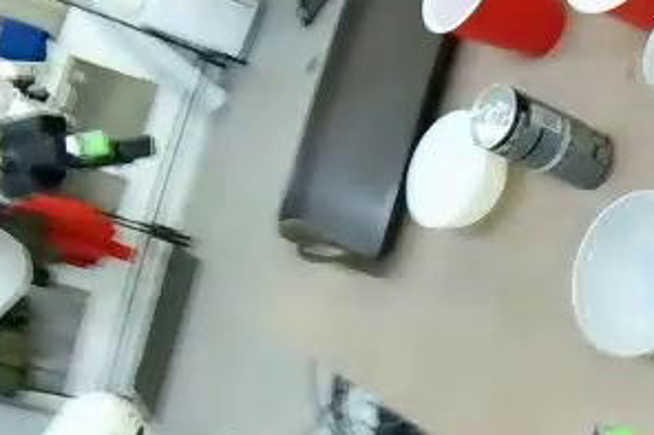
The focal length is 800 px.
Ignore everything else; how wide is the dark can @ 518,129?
Something like 4.8 centimetres.
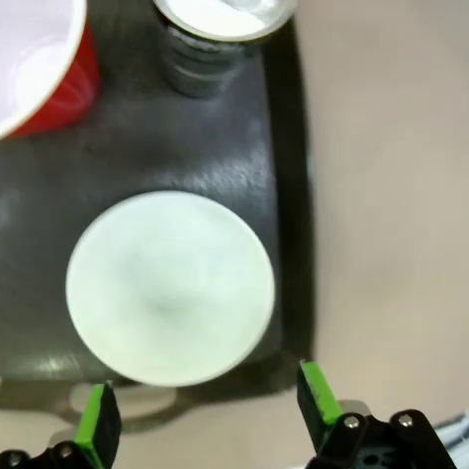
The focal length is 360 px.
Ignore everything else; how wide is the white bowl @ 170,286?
Something like 11.4 centimetres.
